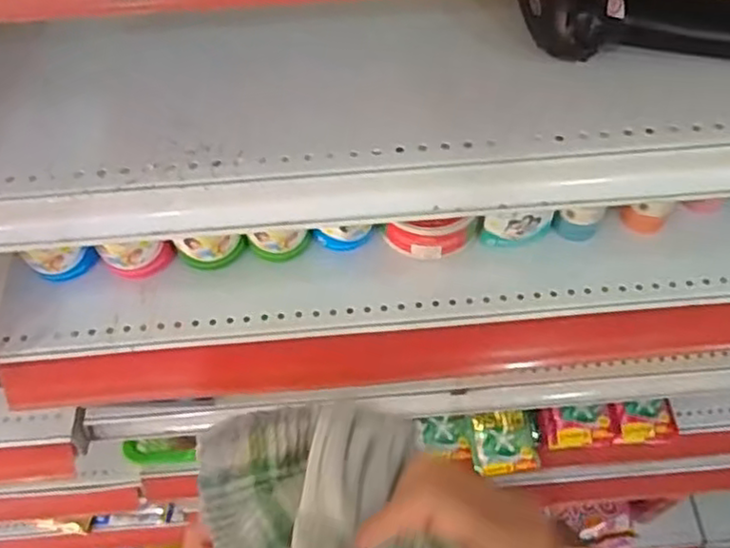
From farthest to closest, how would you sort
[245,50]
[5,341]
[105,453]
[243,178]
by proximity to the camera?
[105,453]
[5,341]
[245,50]
[243,178]

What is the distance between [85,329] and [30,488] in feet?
1.52

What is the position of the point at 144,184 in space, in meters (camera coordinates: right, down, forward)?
(-0.119, -0.048, 0.364)

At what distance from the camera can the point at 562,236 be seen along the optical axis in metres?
0.52

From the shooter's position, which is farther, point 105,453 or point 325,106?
point 105,453

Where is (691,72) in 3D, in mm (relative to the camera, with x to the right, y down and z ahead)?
(190, -117, 393)

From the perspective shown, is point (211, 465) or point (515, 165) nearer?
point (211, 465)

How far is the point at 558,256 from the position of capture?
20.14 inches

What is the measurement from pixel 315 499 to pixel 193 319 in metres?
0.25

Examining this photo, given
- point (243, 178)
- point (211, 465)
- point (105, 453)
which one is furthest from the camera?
point (105, 453)

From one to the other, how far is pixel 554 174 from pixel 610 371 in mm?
367

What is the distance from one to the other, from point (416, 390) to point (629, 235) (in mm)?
242

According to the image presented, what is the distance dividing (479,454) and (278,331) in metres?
0.39

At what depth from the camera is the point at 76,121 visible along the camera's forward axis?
38.7 centimetres

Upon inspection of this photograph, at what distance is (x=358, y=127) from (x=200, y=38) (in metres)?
0.12

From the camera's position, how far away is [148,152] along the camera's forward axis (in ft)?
1.23

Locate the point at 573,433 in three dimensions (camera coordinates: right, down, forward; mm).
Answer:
(242, 185, 783)

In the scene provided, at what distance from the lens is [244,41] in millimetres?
418

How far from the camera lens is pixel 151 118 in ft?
1.27

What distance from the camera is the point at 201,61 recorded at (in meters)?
0.41

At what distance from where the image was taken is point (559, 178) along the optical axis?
36.7 cm

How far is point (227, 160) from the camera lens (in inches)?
14.59
